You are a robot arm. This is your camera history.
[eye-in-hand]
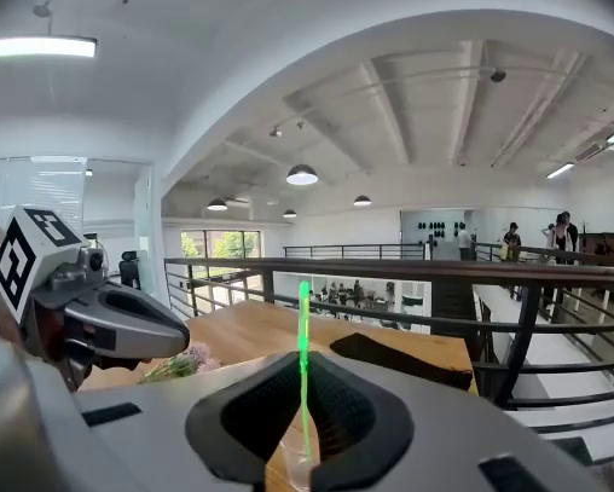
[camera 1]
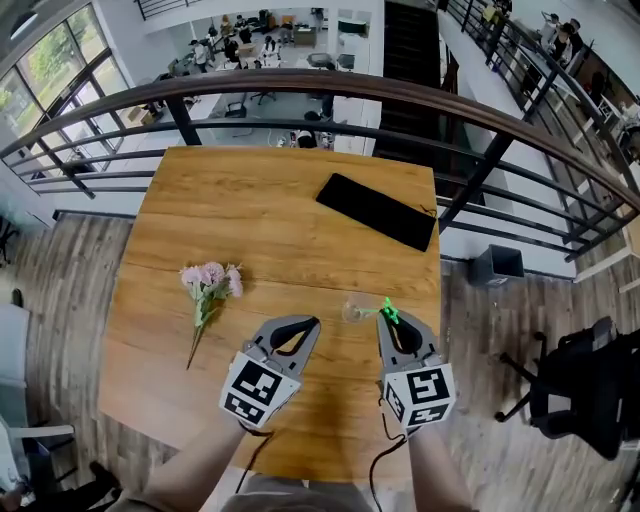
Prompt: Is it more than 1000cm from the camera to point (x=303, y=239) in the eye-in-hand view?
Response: no

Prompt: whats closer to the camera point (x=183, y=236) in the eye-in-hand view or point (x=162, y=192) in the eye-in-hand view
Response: point (x=162, y=192) in the eye-in-hand view

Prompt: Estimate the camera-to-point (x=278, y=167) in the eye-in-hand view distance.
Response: about 531cm

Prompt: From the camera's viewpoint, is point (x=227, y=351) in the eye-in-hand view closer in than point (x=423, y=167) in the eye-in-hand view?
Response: yes

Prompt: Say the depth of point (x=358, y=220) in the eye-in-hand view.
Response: about 628cm

